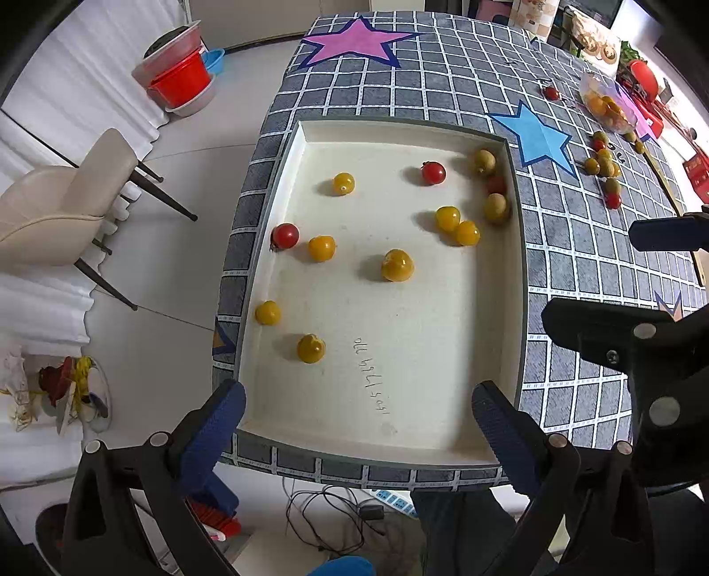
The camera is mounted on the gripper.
Looking at pixel x=305, y=449 and pixel x=146, y=429, the one further back is pixel x=146, y=429.
The depth gap between pixel x=565, y=342 and the farther cream tray @ x=516, y=283 is 11.4 cm.
The image puts pixel x=305, y=181 at a depth of 24.2 cm.
Measured from the camera, pixel x=318, y=262 is 21.5 cm away.
Straight-line distance, the cream tray @ x=516, y=283 to pixel x=146, y=429: 124.1 cm.
Looking through the camera, pixel x=313, y=414 is about 20.1 cm away.
The image puts pixel x=395, y=414 at a depth of 19.7 cm.
The actual distance between pixel x=318, y=262 and pixel x=395, y=414 is close to 13.5 cm.
